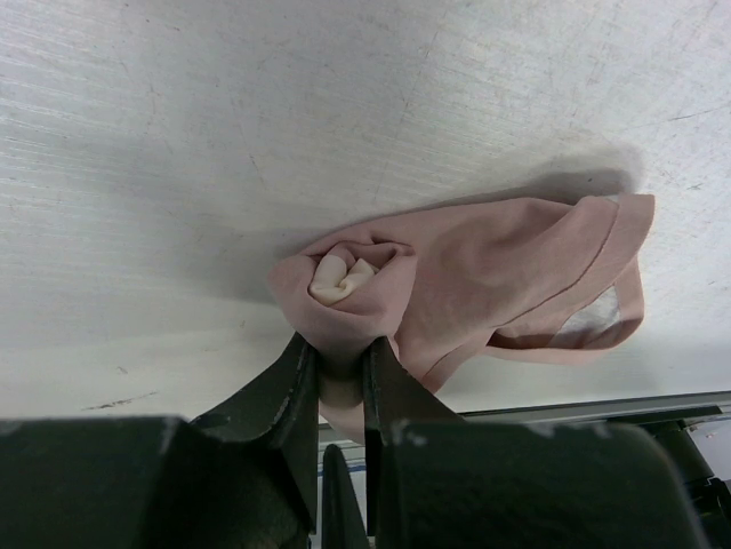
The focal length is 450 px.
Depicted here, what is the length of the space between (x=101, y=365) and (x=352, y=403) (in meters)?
0.088

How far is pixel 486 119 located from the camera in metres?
0.107

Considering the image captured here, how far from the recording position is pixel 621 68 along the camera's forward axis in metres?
0.103

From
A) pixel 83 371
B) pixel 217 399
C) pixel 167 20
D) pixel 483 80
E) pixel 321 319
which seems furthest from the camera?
pixel 217 399

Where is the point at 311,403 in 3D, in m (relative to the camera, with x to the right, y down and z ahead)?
(-0.011, 0.026, 0.097)

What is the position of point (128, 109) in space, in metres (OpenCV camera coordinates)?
(-0.045, -0.032, 0.085)

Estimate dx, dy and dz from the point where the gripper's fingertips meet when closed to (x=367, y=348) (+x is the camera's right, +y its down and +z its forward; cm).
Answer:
(0.6, 0.1, -2.7)

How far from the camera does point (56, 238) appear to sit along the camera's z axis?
0.105 m

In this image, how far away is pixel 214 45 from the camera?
7.9cm

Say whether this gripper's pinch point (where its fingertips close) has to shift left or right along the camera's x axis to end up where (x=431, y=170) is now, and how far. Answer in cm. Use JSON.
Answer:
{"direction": "right", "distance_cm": 2.3}

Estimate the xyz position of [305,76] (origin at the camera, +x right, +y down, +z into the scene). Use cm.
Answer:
(-1.1, -4.0, 8.8)

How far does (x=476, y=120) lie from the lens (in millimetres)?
106

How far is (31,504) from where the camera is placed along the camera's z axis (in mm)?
30

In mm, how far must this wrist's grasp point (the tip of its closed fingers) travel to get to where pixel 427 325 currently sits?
28

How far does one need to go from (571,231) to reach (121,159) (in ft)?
0.385

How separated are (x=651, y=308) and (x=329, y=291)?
7.31 inches

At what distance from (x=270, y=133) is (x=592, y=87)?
76 mm

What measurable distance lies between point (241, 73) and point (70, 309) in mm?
88

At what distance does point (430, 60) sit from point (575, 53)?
0.034m

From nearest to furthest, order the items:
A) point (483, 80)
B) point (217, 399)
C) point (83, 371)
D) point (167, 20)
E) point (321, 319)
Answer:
1. point (167, 20)
2. point (483, 80)
3. point (321, 319)
4. point (83, 371)
5. point (217, 399)

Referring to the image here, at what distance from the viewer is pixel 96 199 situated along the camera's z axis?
0.099 metres

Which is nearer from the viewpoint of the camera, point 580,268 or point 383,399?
point 383,399

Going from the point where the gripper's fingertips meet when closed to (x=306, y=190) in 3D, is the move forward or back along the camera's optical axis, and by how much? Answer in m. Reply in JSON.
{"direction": "back", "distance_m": 0.038}

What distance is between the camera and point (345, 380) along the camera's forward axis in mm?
139

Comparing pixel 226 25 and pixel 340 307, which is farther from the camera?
pixel 340 307

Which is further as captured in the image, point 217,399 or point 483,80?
point 217,399

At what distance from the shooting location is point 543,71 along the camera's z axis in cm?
9.9
